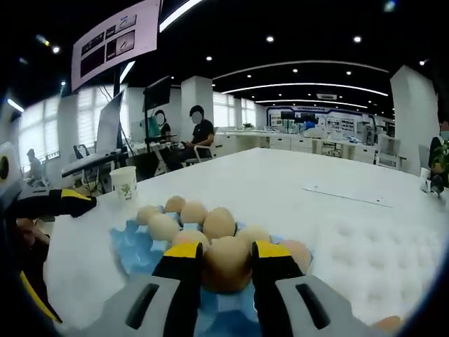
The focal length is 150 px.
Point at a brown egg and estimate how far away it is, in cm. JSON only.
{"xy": [219, 225], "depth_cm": 16.4}
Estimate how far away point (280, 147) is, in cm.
253.4
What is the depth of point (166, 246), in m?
0.14
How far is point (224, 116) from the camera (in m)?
5.83
